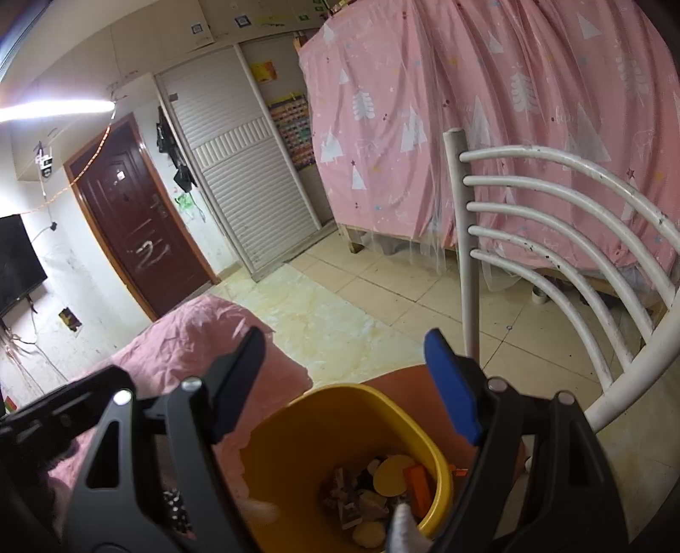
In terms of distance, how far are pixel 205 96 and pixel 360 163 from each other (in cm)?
141.0

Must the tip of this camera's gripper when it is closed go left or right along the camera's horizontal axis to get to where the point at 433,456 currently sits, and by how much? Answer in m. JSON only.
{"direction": "right", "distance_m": 0.077}

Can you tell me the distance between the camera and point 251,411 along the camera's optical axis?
0.278 metres

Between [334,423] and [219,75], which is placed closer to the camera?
[334,423]

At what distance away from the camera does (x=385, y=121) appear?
112.6cm

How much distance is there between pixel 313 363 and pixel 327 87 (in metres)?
1.528

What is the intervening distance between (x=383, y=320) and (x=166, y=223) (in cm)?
224.2

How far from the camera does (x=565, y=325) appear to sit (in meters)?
0.774

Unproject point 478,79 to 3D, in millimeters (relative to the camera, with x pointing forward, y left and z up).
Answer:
(697, -503, 710)

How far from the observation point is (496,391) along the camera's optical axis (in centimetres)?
6.6

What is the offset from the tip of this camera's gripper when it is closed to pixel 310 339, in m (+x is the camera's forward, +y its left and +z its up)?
(1.225, 0.186, -0.343)

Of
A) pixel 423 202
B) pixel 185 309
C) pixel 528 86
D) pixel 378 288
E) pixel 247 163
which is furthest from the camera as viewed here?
pixel 247 163

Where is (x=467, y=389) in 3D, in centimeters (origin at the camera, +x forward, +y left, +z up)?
(6.9, -3.8, -3.8)

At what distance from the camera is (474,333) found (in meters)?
0.426

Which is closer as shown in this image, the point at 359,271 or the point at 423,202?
the point at 423,202

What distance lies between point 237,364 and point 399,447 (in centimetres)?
37.8

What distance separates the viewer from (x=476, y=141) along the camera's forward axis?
88.0 centimetres

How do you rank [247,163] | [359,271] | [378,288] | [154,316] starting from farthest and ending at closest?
[154,316] > [247,163] > [359,271] > [378,288]

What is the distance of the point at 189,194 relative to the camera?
2150 mm

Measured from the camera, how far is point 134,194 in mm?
1862

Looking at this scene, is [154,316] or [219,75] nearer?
[219,75]

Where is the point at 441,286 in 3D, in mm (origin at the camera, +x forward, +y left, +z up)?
(1307, -506, -94)

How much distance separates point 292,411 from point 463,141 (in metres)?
0.408

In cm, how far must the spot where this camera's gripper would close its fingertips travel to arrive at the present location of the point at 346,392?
19.2

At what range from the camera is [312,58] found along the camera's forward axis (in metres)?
1.248

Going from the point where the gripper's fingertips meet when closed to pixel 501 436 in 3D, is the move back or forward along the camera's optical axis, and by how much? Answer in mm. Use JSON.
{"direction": "back", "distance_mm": 82}

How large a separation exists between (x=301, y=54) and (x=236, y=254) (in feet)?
5.326
